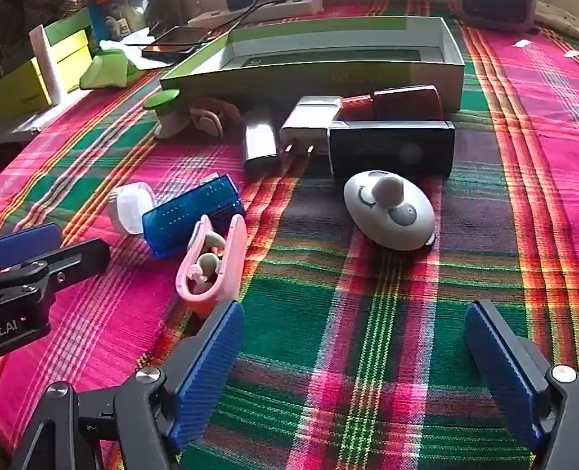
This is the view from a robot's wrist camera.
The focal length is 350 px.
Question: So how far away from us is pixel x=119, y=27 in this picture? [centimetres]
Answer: Estimated at 60.2 centimetres.

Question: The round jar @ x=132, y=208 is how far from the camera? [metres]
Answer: Depth: 0.169 metres.

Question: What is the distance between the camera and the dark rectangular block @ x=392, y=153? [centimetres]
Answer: 16.9 centimetres.

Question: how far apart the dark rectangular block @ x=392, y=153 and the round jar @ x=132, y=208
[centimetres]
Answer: approx 13.9 centimetres

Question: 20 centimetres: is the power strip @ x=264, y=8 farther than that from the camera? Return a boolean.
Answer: true

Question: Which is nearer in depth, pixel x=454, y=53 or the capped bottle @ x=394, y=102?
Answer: the capped bottle @ x=394, y=102

